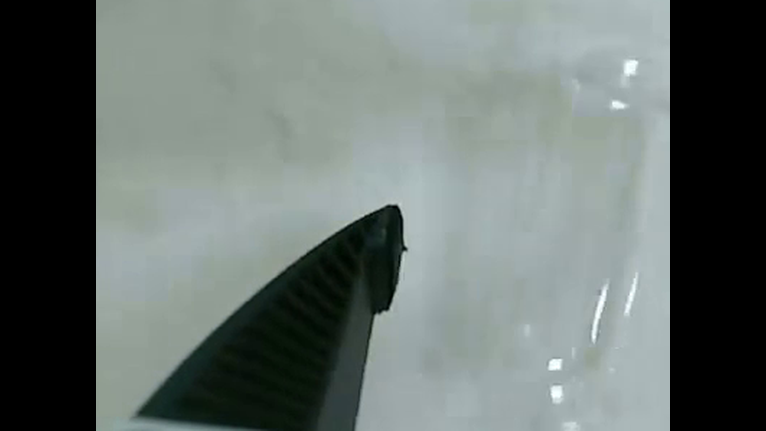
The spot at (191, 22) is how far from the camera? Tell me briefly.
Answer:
Roughly 6.2 inches.
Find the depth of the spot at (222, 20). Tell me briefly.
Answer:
Around 6.1 inches.
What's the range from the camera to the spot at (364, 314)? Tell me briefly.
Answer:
Roughly 4.8 inches.
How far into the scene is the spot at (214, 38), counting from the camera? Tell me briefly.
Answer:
Maybe 6.2 inches.
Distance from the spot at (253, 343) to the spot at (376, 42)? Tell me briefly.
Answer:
~3.3 inches
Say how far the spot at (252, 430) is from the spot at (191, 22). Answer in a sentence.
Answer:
The distance is about 4.1 inches.
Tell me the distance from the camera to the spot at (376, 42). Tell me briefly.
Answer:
Maybe 6.2 inches.
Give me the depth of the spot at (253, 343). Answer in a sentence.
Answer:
Its depth is about 4.0 inches.
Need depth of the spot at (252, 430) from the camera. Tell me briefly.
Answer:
About 3.5 inches from the camera.
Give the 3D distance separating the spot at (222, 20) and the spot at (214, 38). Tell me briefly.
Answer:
approx 0.2 inches
